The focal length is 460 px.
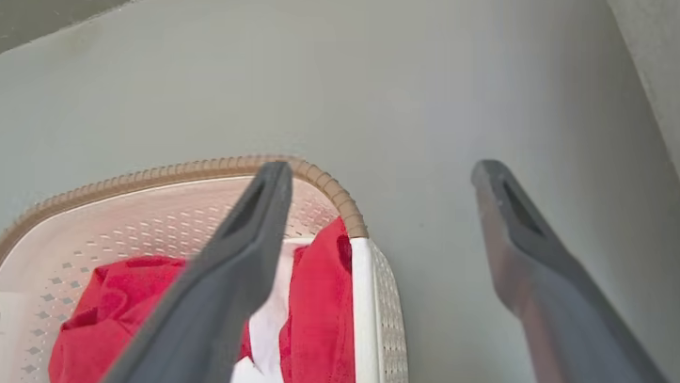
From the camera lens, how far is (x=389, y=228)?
0.38 m

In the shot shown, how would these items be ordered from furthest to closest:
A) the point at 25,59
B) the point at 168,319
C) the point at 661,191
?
the point at 25,59
the point at 661,191
the point at 168,319

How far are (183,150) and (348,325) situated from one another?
29.6cm

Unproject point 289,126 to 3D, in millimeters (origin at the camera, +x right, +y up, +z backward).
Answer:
(-49, 63, -448)

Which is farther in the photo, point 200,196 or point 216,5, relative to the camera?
point 216,5

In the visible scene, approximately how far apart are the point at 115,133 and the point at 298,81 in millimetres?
235

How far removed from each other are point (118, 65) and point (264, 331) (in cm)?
42.1

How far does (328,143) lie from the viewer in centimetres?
42.4

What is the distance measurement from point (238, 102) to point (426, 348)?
30.1 cm

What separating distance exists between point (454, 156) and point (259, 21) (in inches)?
11.13

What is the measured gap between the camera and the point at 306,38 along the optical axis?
0.48 metres

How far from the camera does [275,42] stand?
491 millimetres

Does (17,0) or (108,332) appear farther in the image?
(17,0)

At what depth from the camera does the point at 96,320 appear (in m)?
0.34

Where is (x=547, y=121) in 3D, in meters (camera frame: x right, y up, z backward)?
(0.166, 0.055, -0.354)

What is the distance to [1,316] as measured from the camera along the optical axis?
1.109 feet

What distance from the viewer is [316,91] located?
0.45 m

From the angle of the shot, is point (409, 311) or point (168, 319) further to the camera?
point (409, 311)

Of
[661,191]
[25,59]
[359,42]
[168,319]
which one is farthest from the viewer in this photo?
[25,59]

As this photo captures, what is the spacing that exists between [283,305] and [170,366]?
275 mm

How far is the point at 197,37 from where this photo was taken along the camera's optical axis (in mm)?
539

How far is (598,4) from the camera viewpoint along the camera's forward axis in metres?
0.36

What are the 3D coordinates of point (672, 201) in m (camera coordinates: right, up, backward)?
(0.229, -0.008, -0.305)
